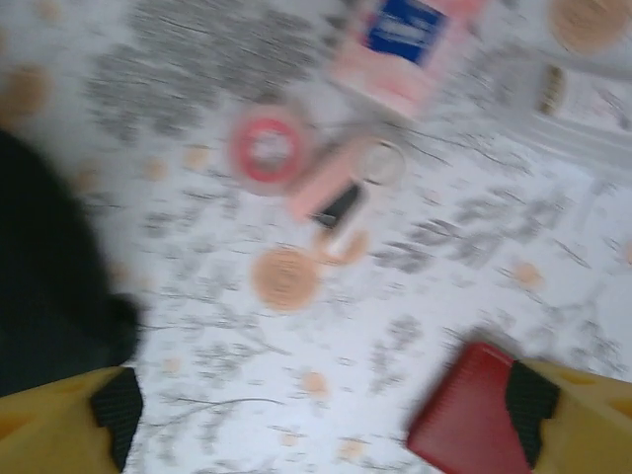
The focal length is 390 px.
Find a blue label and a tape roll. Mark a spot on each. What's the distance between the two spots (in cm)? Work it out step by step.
Blue label: at (400, 44), depth ≈ 18.3 cm
Tape roll: at (267, 148), depth ≈ 22.3 cm
Offset across the image ≈ 8.0 cm
Depth offset = 22.3 - 18.3 = 4.0 cm
Total distance = sqrt(offset across the image^2 + depth offset^2) = sqrt(8.0^2 + 4.0^2) = 8.9 cm
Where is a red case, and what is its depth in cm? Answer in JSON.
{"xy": [474, 415], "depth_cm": 21.2}
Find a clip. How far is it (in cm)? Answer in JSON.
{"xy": [336, 197], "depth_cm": 19.9}
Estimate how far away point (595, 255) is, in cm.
20.8
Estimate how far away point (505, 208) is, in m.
0.211
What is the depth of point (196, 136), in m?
0.229
